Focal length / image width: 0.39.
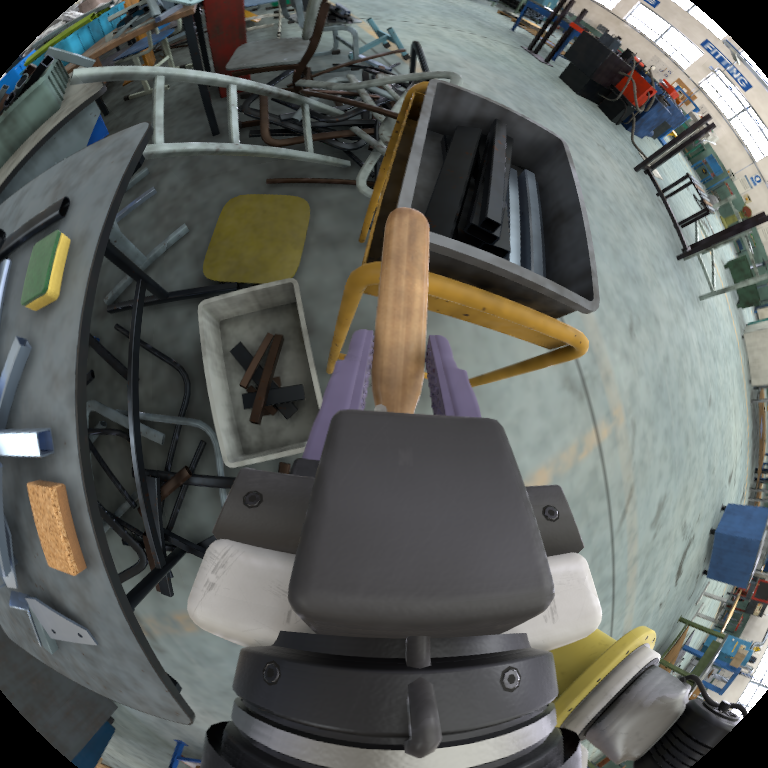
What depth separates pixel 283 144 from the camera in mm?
871

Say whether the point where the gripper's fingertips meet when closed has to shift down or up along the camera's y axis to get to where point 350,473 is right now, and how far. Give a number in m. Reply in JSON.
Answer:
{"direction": "down", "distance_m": 0.034}

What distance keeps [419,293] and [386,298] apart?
2.1cm

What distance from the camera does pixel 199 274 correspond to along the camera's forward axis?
0.909m

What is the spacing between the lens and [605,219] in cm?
142.0

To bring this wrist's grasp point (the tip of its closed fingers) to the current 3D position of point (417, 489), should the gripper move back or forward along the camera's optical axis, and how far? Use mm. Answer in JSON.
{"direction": "back", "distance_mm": 130}

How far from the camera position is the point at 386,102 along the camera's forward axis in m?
0.912

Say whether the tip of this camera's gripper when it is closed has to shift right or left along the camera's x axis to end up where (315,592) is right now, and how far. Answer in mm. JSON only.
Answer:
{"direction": "left", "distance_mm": 16}

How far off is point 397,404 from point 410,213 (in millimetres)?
129

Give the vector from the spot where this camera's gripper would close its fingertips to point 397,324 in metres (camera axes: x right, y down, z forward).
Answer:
(-0.001, -0.012, 0.000)

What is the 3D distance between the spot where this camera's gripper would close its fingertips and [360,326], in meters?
0.866

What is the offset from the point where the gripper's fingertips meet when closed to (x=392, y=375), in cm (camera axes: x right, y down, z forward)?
(-0.4, 1.7, -0.4)

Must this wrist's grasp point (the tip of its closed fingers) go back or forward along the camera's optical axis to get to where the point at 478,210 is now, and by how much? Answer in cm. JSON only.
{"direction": "forward", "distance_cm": 19.1}

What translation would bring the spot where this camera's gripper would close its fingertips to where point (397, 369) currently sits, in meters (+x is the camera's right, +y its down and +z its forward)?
(-0.002, 0.014, -0.003)

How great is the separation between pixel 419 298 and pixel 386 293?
0.066ft

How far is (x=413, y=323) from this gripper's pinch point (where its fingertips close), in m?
0.016

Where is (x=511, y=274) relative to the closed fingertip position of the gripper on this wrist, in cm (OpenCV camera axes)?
(13.6, -10.3, 13.3)

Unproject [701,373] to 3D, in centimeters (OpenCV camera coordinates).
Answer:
(293.9, -9.7, 159.7)

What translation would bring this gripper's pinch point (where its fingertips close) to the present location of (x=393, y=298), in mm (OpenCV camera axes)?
(-4, -28, 1)

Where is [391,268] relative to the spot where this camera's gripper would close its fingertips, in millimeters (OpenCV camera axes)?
(-5, -48, 4)
